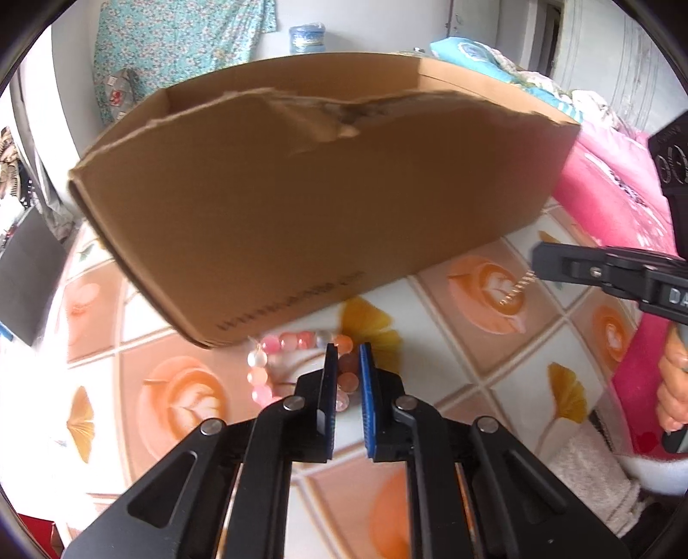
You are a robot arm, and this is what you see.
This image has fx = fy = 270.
Query: i need the depth for point x=249, y=256
Report lengths in cm. Reply in plain English.
Result: The camera's distance to point x=249, y=256 comes out to 9.2 cm.
Query: Roughly how much farther back than point x=354, y=155 is point x=554, y=351 in cm? Reply in plain English.
Result: In this image, point x=554, y=351 is behind point x=354, y=155 by roughly 5.4 cm.
Query: what depth is point x=215, y=238 at
Report lengths in cm. Reply in plain English.
Result: In camera coordinates, point x=215, y=238 has a depth of 7.8 cm.
Query: So how far away from us is point x=376, y=350 in this picture in cm? Reply in plain English.
Result: As far as I can tell, point x=376, y=350 is 13.4 cm from the camera.
